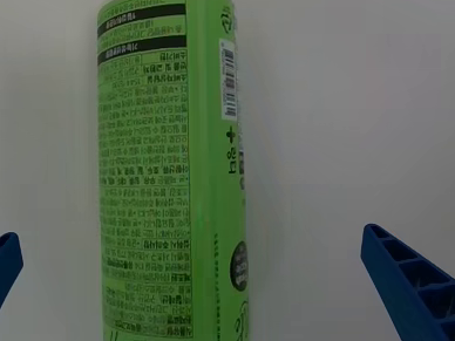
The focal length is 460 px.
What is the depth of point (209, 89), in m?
0.182
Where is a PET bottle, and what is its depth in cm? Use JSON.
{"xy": [169, 204], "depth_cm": 17.4}
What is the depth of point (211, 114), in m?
0.182
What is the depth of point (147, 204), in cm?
17.6
